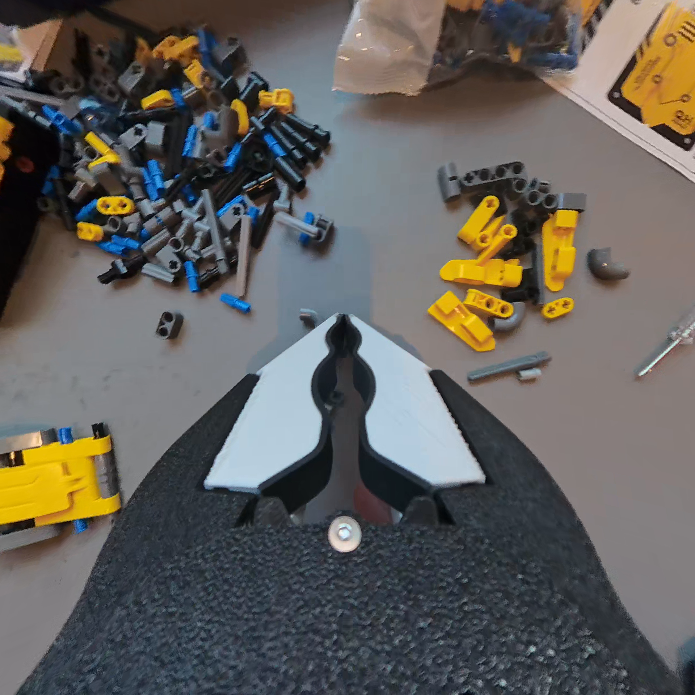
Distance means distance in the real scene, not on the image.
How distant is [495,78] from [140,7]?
182mm

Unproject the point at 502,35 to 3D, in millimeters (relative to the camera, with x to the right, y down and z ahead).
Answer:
(67, -135, 126)

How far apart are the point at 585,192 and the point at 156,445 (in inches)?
10.39

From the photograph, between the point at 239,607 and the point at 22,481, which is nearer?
the point at 239,607

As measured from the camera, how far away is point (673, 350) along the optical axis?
0.505 ft

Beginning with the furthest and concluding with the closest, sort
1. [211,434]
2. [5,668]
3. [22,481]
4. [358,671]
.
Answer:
[5,668], [22,481], [211,434], [358,671]

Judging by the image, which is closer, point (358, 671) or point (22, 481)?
point (358, 671)

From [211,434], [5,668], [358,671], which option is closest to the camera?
[358,671]

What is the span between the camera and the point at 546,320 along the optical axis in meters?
0.154

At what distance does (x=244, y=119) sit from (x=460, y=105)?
0.358 ft

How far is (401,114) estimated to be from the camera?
0.149 metres

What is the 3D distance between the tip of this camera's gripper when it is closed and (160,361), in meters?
0.102

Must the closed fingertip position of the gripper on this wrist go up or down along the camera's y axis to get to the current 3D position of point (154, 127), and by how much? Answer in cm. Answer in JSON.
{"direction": "up", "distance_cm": 9.3}

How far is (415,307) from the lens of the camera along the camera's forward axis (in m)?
0.154

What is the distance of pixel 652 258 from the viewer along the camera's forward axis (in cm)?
15.2

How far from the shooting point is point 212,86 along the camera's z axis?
5.46 inches

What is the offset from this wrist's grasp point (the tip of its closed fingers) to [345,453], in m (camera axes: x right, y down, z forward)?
(0.000, 0.071, 0.005)

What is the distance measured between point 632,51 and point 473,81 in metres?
0.080

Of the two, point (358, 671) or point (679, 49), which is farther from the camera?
point (679, 49)

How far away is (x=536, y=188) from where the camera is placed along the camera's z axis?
143 millimetres

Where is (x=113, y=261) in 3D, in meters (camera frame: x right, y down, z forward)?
(-0.117, -0.043, 0.146)

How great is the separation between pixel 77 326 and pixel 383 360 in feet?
0.543

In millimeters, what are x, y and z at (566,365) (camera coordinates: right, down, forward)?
(117, 10, 155)

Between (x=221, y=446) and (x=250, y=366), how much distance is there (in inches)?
3.48

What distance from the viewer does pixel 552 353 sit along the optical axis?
0.509 feet

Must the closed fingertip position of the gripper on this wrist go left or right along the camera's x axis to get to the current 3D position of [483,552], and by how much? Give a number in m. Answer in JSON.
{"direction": "right", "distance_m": 0.023}

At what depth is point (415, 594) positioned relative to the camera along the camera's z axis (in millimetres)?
45
